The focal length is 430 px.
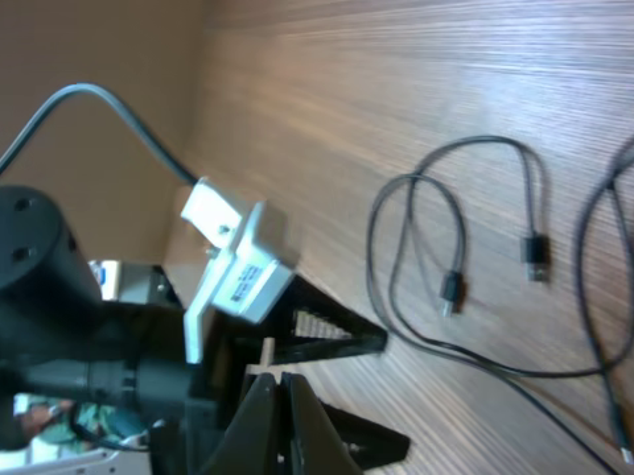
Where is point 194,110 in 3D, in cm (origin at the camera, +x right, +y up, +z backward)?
(-23.7, 24.7, -81.2)

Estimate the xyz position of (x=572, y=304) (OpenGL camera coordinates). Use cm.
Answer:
(15.3, -4.0, -26.9)

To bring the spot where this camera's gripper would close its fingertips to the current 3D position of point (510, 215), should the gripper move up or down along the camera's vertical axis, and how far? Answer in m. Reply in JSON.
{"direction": "up", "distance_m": 0.049}

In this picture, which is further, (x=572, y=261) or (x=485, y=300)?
(x=485, y=300)

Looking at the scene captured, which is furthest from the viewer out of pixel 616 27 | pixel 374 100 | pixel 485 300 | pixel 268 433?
pixel 374 100

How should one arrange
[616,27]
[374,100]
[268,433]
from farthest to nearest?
[374,100], [616,27], [268,433]

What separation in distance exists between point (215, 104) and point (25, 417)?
1.986 feet

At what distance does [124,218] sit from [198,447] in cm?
78.8

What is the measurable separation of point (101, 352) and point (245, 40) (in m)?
0.57

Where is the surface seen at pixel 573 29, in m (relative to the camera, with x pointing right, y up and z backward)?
(0.156, 0.127, -0.272)

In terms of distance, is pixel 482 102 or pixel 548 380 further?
pixel 482 102

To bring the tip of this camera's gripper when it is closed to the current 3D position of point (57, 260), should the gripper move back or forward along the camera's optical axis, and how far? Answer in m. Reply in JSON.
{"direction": "forward", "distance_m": 0.063}

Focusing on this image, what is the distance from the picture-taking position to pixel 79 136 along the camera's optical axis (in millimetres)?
774

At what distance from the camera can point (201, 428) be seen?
0.18 m

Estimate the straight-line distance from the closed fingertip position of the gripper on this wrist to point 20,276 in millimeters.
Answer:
112

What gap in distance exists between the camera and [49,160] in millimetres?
762

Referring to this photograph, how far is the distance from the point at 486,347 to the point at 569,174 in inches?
5.04

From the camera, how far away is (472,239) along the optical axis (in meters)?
0.32

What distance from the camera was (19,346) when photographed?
0.17 meters

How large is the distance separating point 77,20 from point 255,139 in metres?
0.41

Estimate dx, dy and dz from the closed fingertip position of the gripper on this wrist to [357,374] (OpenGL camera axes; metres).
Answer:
(0.046, -0.098, -0.326)

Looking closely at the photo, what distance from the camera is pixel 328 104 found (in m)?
0.47

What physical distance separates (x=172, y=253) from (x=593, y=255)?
79.7cm

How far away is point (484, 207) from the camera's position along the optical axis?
0.32 m

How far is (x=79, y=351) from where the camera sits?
0.20 metres

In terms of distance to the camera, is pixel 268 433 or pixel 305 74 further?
pixel 305 74

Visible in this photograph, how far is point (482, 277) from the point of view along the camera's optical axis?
12.43 inches
